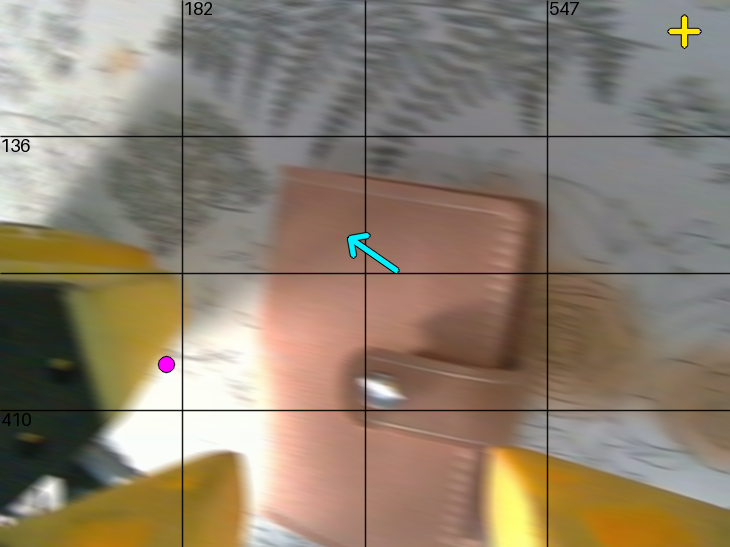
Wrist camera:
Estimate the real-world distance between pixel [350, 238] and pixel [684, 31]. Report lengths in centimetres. roughly 9.5 centimeters
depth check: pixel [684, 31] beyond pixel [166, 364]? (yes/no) no
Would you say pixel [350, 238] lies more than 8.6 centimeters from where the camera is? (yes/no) yes
